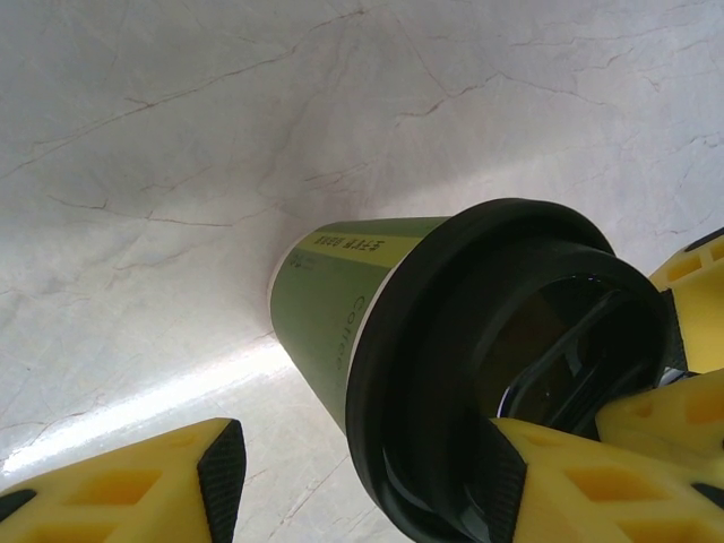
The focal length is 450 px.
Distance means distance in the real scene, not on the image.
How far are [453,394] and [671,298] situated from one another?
0.09 metres

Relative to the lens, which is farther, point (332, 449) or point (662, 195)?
point (662, 195)

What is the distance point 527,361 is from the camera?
0.332 feet

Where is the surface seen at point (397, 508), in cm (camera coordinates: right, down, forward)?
(0.9, 5.1, 9.5)

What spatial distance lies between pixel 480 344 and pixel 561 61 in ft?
0.75

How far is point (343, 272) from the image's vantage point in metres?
0.13

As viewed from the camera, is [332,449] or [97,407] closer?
[97,407]

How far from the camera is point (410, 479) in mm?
94

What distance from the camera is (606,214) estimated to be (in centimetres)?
29.0

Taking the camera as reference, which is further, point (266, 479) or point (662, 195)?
point (662, 195)

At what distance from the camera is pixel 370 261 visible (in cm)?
11.6

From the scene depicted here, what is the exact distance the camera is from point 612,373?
0.11 metres

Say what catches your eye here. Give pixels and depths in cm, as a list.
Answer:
- black lid (498,373): 9.9 cm
- green cup (334,306): 12.1 cm

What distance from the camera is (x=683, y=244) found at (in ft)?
1.13

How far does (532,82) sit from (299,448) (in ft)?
0.74

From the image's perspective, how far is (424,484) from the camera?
0.299 ft

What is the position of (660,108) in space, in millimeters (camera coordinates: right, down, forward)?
(207, -112, 299)

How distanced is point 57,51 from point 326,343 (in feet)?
0.42
